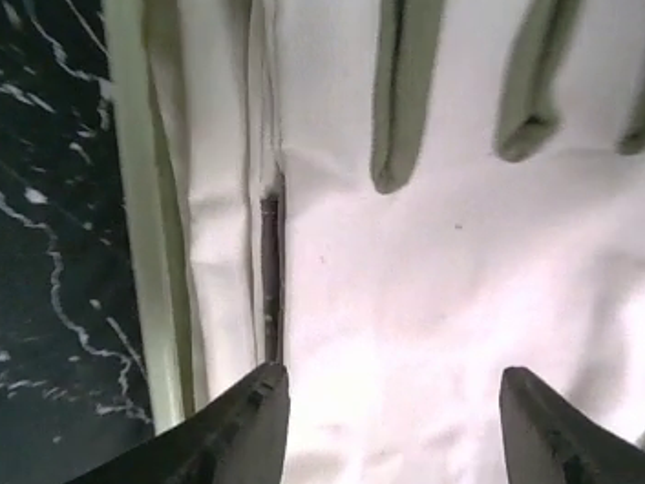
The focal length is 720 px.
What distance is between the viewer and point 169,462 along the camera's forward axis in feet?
0.304

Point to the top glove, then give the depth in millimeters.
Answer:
[485, 212], 204 millimeters

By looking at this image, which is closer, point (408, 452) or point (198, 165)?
point (198, 165)

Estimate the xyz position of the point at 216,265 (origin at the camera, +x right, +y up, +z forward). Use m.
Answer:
(-0.029, -0.007, 0.206)

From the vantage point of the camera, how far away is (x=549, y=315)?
0.219m

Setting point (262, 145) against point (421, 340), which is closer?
point (262, 145)

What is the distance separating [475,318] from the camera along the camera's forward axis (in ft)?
0.719

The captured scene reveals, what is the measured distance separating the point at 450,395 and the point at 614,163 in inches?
3.49

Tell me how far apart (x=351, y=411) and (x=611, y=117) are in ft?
0.387

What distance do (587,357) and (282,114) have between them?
0.125 m

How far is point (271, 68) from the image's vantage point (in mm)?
173

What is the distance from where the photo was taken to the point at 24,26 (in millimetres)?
218

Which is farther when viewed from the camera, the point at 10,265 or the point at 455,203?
the point at 10,265

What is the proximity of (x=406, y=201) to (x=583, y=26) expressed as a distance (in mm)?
64

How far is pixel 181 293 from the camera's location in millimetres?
200

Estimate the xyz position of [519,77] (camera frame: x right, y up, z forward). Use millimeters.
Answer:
(50, 41, 180)

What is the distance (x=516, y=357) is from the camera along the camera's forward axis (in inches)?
8.83

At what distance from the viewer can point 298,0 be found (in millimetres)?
159
